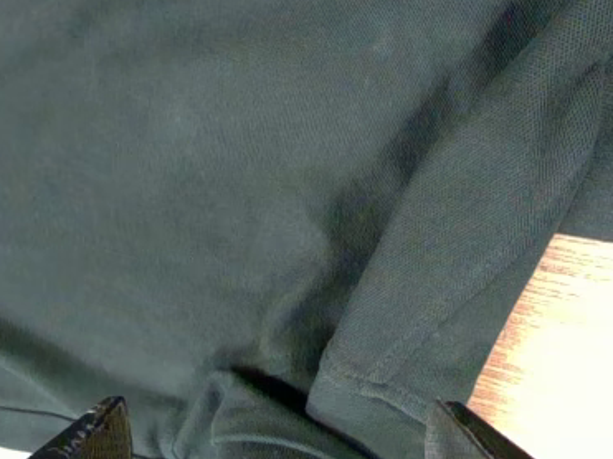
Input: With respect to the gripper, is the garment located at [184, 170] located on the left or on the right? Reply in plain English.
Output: Easy: left.
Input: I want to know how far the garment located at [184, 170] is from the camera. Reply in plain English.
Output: 0.224 metres from the camera.
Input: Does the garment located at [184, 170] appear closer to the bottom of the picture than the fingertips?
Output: No.
